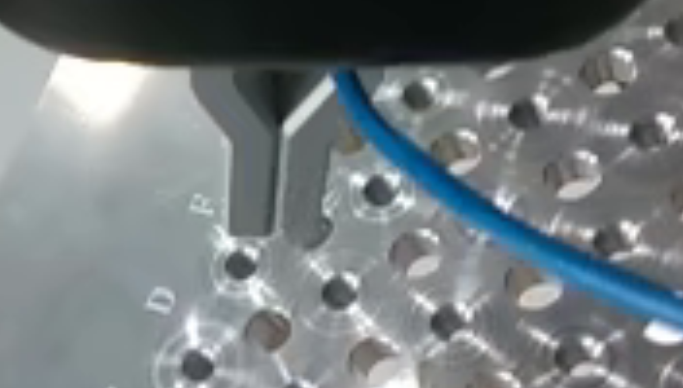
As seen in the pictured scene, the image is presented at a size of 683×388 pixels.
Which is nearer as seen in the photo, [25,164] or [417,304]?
[417,304]

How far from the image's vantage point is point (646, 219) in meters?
0.195

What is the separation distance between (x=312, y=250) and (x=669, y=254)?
0.058m

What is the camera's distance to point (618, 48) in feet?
0.688

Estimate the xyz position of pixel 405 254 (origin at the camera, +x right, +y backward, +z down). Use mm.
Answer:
(11, -205, 10)

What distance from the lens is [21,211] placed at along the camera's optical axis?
9.27 inches

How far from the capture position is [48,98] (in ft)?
0.811

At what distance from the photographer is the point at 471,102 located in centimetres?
21.5

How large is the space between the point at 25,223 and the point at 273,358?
0.065 m

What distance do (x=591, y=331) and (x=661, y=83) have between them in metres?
0.045

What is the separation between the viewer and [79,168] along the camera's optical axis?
236mm

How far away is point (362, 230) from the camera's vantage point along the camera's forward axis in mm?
209

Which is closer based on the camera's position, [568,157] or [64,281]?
[568,157]

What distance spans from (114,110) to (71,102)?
1.1cm

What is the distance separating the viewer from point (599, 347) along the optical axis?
188mm

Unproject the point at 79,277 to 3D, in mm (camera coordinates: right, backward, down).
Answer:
(-50, -224, 16)

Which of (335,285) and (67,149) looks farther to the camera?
(67,149)

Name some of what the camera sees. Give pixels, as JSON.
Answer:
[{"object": "cable", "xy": [630, 304]}]
